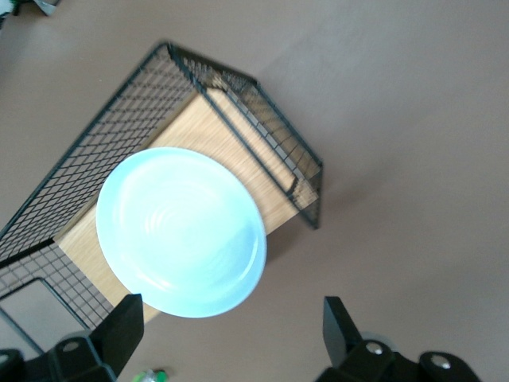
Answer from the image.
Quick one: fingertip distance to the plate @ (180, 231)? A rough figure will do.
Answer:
0.16m
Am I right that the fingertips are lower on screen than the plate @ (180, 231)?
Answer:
yes
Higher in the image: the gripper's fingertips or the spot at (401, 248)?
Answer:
the spot at (401, 248)
